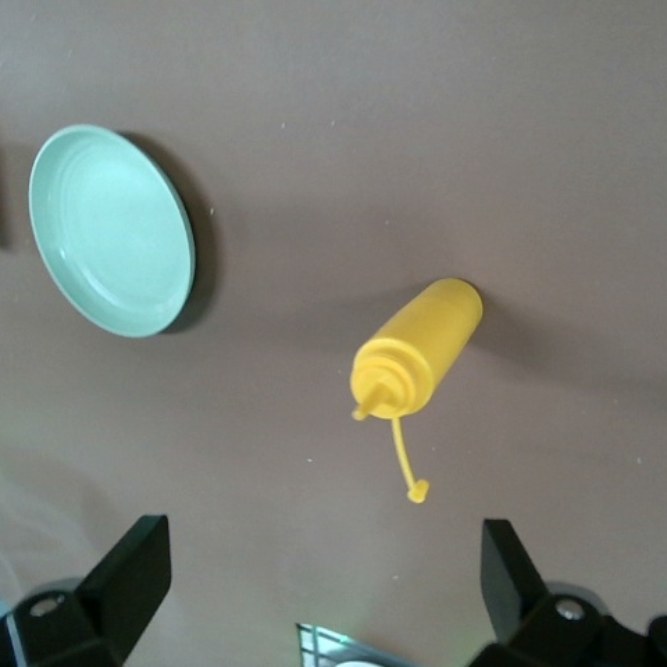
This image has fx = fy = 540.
The TCP, moving up or down in the tool frame to center on the yellow squeeze bottle at column 400, row 364, needs to go three centimetres up.
To line up with the yellow squeeze bottle at column 400, row 364, the gripper must shift right.
